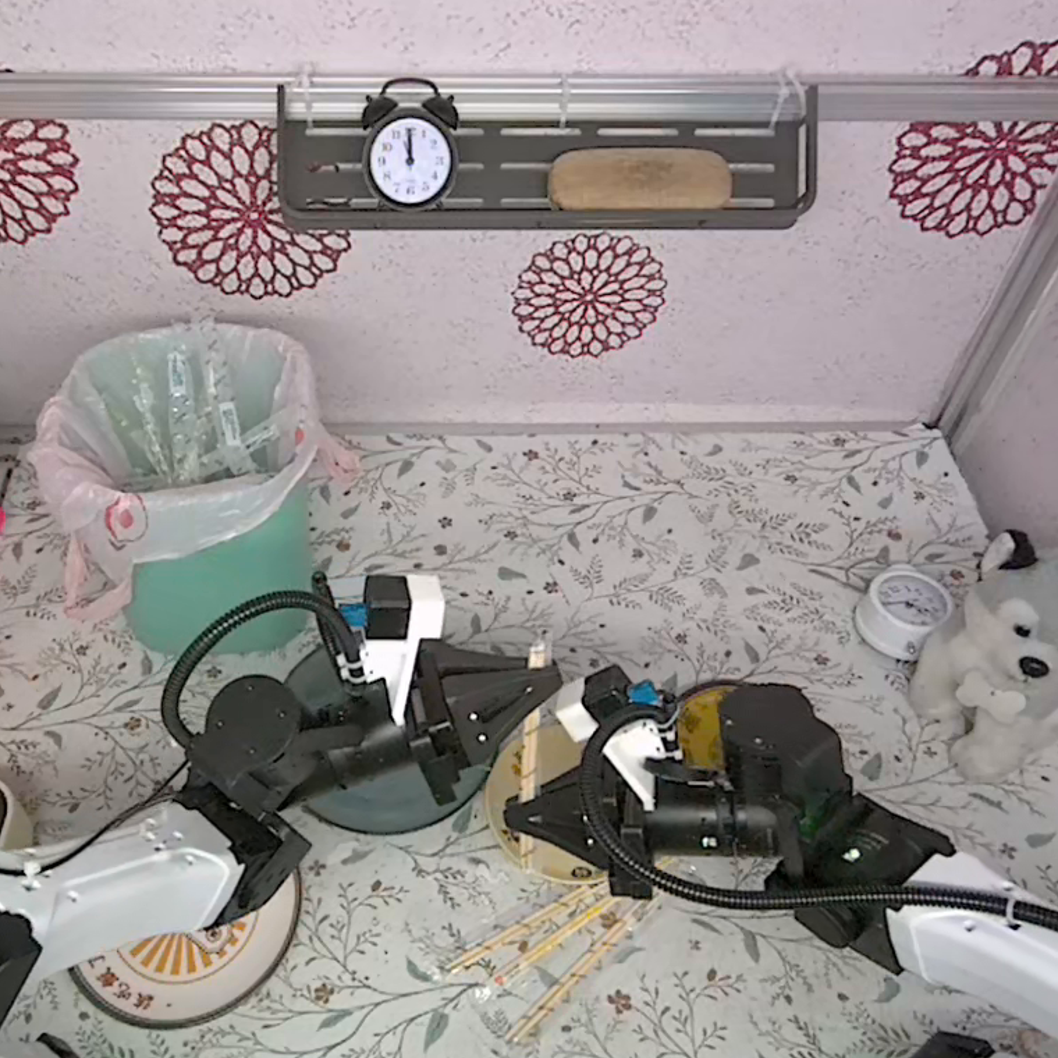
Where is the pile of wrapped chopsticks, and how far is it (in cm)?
(550, 955), 85.6 cm
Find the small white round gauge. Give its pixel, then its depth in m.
(901, 607), 1.031 m
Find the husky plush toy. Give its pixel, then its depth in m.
(1011, 671), 0.856 m
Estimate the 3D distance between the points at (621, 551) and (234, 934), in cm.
55.8
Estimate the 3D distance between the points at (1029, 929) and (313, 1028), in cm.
52.7
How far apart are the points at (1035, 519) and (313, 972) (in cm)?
89.5
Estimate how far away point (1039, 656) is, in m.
0.844
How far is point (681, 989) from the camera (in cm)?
83.9
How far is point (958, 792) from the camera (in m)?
0.952
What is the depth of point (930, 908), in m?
0.566
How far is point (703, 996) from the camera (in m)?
0.836
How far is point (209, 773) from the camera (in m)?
0.598
